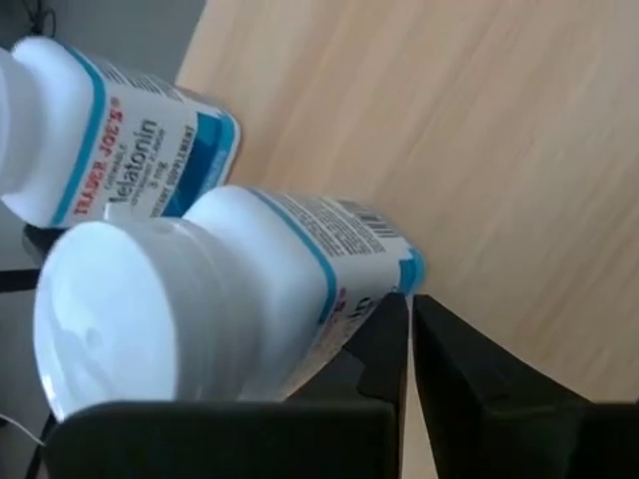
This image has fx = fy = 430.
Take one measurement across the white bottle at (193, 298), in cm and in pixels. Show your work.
Physical size ≈ 9.0 cm
Edge pixels: (35, 313), (422, 277)
Size in the image = √((422 − 35)² + (313 − 277)²) = 389 px
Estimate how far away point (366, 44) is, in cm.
13.6
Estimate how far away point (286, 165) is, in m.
0.150
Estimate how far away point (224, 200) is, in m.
0.091
